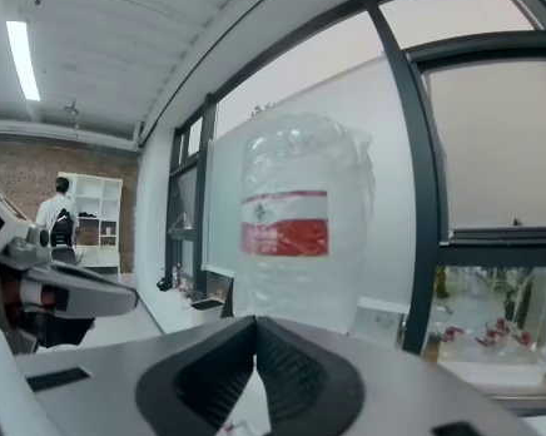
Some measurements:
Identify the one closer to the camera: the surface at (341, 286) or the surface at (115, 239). the surface at (341, 286)
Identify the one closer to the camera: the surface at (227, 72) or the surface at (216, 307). the surface at (216, 307)
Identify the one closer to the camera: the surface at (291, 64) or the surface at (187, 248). the surface at (291, 64)
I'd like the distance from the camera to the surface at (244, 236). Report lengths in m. 0.34 metres
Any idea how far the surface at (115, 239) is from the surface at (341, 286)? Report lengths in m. 3.38 metres
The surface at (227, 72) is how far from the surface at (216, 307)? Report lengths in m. 2.07 metres
